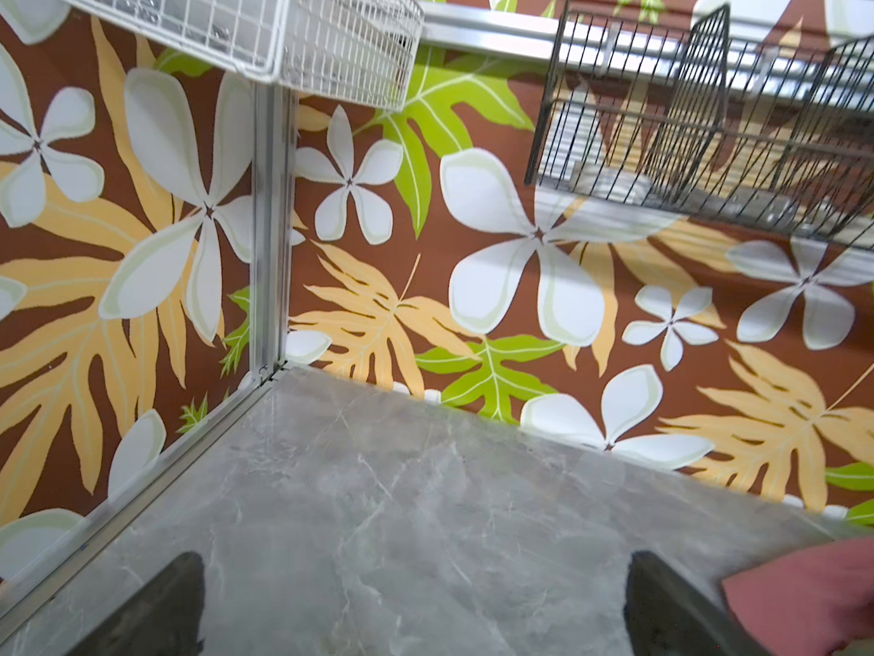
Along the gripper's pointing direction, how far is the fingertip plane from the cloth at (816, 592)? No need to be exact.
0.16 meters

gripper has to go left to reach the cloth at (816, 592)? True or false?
false

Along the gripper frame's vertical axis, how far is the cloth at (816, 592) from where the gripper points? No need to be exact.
down: 0.25 meters

